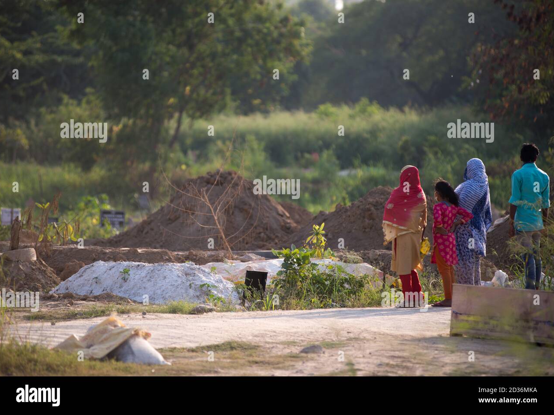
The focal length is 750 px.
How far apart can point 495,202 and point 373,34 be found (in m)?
29.1

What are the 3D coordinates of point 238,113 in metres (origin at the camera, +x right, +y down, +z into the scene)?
(-2.13, -5.15, 41.31)

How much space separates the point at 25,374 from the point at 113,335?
704 millimetres

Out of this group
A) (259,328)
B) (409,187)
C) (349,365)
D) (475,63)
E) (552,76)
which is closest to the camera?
(349,365)

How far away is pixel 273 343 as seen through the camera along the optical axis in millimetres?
6109

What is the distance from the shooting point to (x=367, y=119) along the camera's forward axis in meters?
30.9

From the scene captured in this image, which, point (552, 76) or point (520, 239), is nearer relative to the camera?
point (520, 239)

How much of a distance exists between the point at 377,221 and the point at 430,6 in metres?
31.2

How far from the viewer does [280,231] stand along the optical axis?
587 inches

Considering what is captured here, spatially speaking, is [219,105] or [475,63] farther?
[219,105]

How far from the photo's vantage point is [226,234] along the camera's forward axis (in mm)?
14296

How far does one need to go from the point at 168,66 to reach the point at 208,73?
140cm

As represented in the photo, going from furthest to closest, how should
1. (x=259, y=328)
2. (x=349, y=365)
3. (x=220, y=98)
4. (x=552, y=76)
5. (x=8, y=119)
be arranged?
(x=8, y=119)
(x=220, y=98)
(x=552, y=76)
(x=259, y=328)
(x=349, y=365)

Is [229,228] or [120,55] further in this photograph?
[120,55]

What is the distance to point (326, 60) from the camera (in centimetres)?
4794

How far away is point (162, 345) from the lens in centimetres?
582

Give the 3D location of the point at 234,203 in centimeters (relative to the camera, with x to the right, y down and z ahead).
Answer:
(-84, -8, 1485)

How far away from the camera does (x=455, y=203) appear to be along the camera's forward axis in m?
8.00

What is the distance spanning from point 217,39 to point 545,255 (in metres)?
21.0

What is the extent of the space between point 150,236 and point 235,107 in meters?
26.5

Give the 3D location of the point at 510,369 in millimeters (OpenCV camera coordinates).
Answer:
(1613, 1123, 5204)

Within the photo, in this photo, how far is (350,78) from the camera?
4722 centimetres
